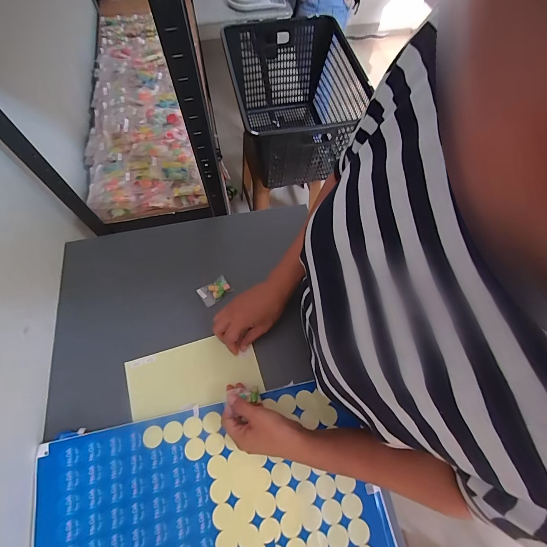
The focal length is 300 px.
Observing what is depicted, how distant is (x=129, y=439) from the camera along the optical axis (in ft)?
1.475

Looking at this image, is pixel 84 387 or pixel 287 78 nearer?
pixel 84 387

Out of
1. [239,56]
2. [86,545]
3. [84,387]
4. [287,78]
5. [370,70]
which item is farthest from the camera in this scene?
[370,70]

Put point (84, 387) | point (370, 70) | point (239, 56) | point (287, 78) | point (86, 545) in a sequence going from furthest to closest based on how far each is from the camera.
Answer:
point (370, 70), point (287, 78), point (239, 56), point (84, 387), point (86, 545)

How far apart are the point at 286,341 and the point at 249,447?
6.77 inches

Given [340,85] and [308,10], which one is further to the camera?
[340,85]

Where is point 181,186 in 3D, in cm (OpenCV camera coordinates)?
(-19.6, -18.5, 64.1)

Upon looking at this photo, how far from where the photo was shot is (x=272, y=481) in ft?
1.402

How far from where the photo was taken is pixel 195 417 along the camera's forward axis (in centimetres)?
46.1

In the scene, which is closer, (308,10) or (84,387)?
(84,387)

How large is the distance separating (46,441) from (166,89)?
30.71 inches

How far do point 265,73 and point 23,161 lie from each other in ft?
3.243

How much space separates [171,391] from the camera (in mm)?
476

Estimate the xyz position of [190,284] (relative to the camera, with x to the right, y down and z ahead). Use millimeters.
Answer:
(-163, 22, 588)

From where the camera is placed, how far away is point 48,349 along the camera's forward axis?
1.679 feet

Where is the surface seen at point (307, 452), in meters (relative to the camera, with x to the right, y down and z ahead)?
(0.043, 0.226, 0.377)

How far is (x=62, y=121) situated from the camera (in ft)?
2.284

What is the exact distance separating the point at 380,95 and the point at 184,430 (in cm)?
49.9

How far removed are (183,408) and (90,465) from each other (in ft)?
0.477

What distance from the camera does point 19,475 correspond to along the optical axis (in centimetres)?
42.8

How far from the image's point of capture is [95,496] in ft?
1.381

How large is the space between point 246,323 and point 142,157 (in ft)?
1.457

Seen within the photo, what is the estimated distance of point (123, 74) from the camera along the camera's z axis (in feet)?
2.472
